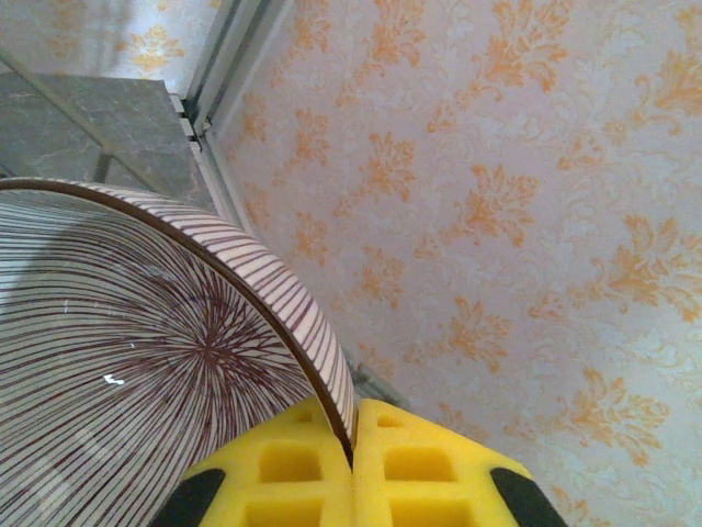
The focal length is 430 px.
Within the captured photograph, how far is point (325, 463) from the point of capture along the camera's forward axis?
0.215ft

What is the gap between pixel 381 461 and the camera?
0.065 m

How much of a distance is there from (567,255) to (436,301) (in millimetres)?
106

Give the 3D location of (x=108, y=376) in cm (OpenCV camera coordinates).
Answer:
(-7.6, 3.6, 13.1)

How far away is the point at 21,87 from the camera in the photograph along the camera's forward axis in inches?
13.84

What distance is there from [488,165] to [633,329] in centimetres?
12.6

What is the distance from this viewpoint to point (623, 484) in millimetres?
255

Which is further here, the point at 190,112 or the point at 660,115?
the point at 190,112

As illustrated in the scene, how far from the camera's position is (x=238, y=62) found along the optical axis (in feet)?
1.366

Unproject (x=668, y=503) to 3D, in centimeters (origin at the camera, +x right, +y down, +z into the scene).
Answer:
(17.6, 13.7, 24.0)

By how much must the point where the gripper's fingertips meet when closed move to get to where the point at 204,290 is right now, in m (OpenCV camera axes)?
(-0.044, -0.026, 0.029)

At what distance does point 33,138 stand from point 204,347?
1.049 ft

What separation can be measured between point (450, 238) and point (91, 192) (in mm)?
258

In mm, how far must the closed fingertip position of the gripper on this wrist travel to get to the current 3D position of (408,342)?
269

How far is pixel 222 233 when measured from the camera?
80 mm

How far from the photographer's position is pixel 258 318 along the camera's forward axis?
123 mm

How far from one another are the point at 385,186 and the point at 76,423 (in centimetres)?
26.0

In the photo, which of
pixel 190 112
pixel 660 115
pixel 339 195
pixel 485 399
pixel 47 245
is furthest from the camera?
pixel 190 112

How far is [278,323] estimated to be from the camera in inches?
2.83

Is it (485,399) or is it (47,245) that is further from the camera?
(485,399)

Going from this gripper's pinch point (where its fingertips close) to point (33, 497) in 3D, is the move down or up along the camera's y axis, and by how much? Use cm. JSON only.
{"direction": "down", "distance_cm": 2.9}

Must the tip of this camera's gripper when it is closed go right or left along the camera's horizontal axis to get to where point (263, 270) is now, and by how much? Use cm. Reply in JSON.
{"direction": "left", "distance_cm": 1.7}

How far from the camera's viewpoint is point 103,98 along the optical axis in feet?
1.281

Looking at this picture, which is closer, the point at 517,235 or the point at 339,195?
the point at 517,235

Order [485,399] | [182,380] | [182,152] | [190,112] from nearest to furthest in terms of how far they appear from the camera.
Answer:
[182,380] → [485,399] → [182,152] → [190,112]

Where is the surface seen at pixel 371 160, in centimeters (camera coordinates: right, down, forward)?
(1.3, -7.9, 34.2)
